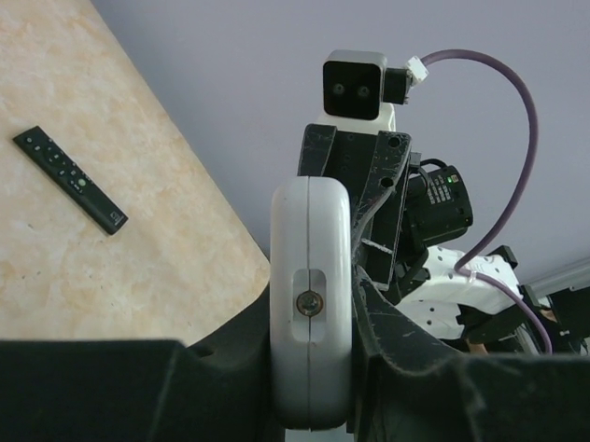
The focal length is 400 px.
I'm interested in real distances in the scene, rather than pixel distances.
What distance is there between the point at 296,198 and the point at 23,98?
1.847 ft

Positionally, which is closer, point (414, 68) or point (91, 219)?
point (414, 68)

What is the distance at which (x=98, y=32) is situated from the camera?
702mm

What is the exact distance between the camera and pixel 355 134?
0.271m

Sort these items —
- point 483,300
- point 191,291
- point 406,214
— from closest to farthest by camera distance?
point 406,214
point 483,300
point 191,291

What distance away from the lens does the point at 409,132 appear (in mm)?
737

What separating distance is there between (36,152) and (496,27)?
692mm

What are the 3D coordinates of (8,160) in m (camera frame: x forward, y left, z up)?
(0.463, 0.315, 0.066)

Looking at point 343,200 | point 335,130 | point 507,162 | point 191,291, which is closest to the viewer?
point 343,200

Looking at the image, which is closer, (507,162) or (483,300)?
(483,300)

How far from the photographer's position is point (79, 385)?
0.109ft

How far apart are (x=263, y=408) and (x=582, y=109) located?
0.797 meters

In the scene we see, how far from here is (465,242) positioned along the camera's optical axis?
79.8 centimetres

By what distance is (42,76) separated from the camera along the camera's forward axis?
1.828 ft

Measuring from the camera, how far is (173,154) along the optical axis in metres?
0.732

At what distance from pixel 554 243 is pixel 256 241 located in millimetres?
605

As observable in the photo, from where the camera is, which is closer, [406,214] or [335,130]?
[335,130]

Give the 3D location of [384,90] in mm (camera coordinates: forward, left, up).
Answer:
(278, -63, 91)

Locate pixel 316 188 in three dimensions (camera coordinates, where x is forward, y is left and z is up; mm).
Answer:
(89, -5, 7)

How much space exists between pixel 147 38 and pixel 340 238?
82.7cm

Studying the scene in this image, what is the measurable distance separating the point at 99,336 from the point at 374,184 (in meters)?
0.378

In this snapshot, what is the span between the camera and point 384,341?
85mm

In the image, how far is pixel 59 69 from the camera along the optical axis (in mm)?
587
